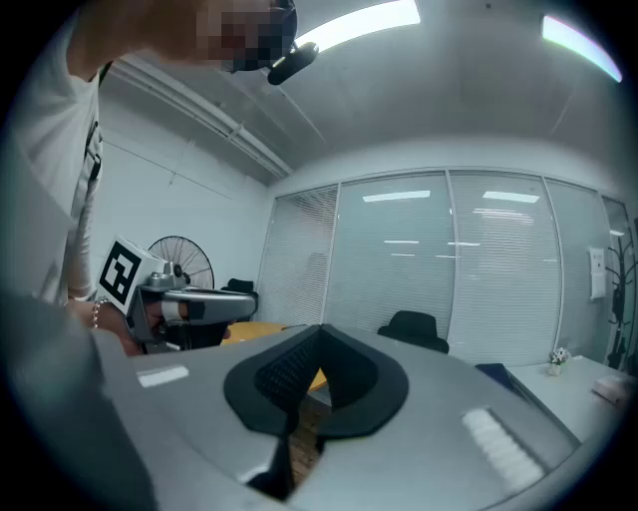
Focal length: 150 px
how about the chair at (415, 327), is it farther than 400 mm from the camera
yes
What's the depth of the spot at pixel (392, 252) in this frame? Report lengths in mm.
1191 mm
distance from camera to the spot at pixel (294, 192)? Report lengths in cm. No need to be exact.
190 cm
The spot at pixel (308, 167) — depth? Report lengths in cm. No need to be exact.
189 cm
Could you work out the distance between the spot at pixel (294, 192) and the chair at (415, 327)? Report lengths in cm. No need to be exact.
195 cm
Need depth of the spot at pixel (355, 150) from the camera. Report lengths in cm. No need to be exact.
155 cm
